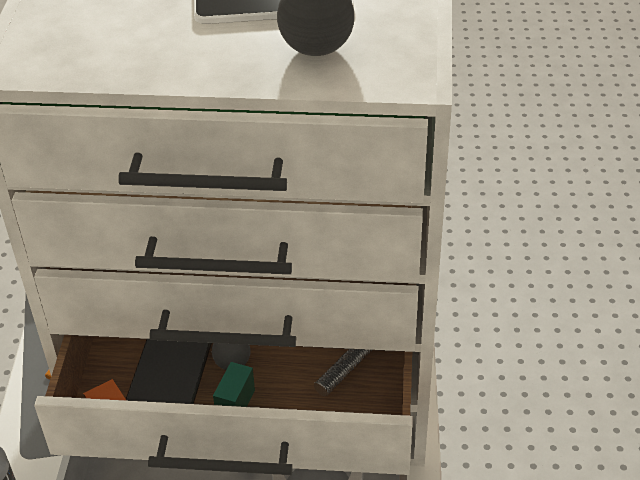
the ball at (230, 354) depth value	123cm
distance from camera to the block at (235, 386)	120cm
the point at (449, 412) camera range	230cm
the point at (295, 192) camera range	100cm
